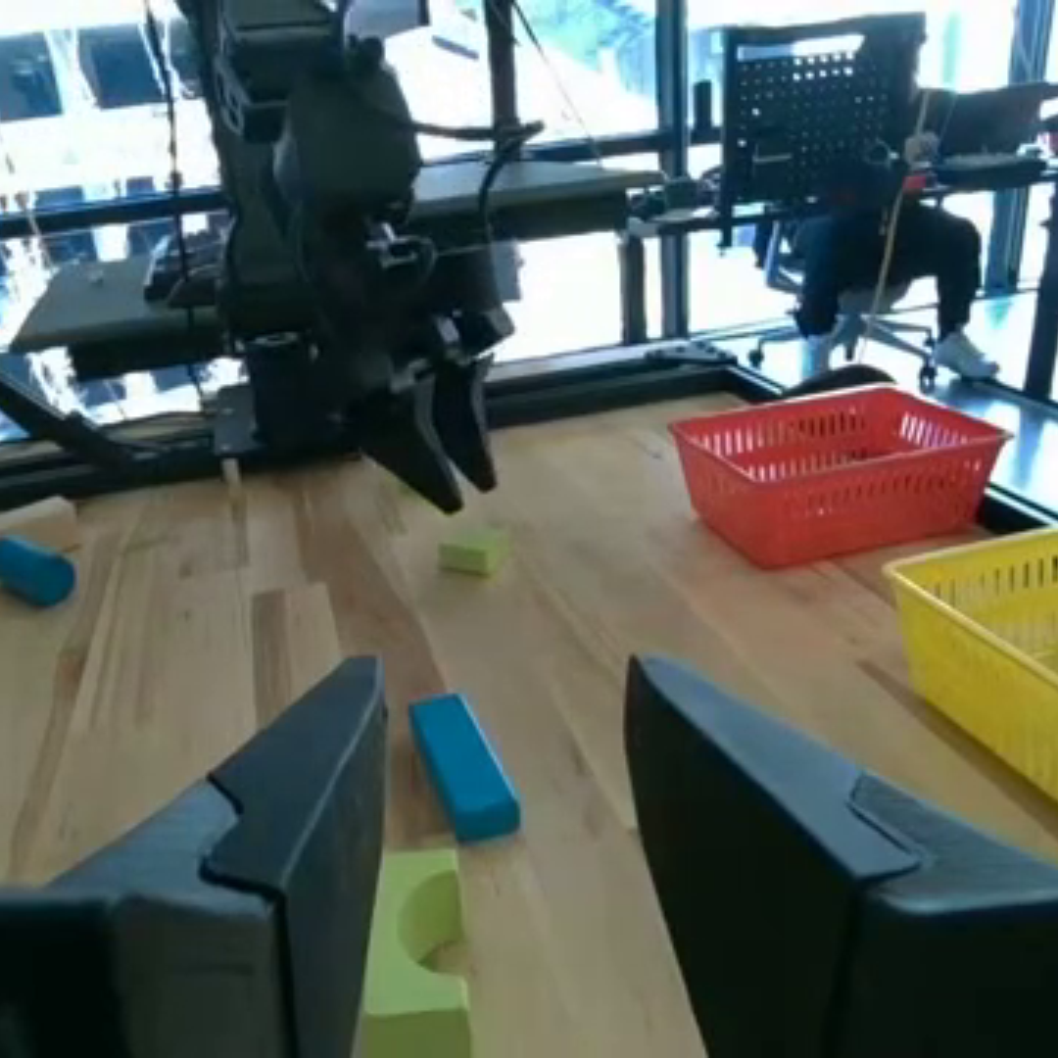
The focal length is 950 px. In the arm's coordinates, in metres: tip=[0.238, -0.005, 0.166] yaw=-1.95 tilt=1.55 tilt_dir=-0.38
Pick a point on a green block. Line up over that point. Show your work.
Green block: pixel (415, 936)
Going straight down, the gripper lands: below the image
Gap right in the image ≈ -0.030 m
Gap up in the image ≈ 0.132 m
Image right, in the arm's axes = (cos(yaw), sin(yaw)) = (cos(-1.95), sin(-1.95)) = (-0.370, -0.929)
Image up, in the arm's axes = (-sin(yaw), cos(yaw)) = (0.929, -0.370)
Move = gap right × image right + gap up × image up = -0.030 × (-0.370, -0.929) + 0.132 × (0.929, -0.370) = (0.134, -0.021) m
New position = tip + move = (0.238, -0.005) + (0.134, -0.021) = (0.372, -0.026) m
Length of the move = √(0.134² + (-0.021)²) = 0.136 m
Lined up already (within 0.02 m)? 0.136 ≥ 0.02, so no
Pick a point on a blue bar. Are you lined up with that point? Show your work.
Blue bar: pixel (462, 759)
Going straight down, the gripper lands: below the image
Gap right in the image ≈ -0.012 m
Gap up in the image ≈ 0.212 m
Image right, in the arm's axes = (cos(yaw), sin(yaw)) = (cos(-1.95), sin(-1.95)) = (-0.370, -0.929)
Image up, in the arm's axes = (-sin(yaw), cos(yaw)) = (0.929, -0.370)
Move = gap right × image right + gap up × image up = -0.012 × (-0.370, -0.929) + 0.212 × (0.929, -0.370) = (0.201, -0.067) m
New position = tip + move = (0.238, -0.005) + (0.201, -0.067) = (0.439, -0.072) m
Length of the move = √(0.201² + (-0.067)²) = 0.212 m
Lined up (within 0.02 m)? 0.212 ≥ 0.02, so no
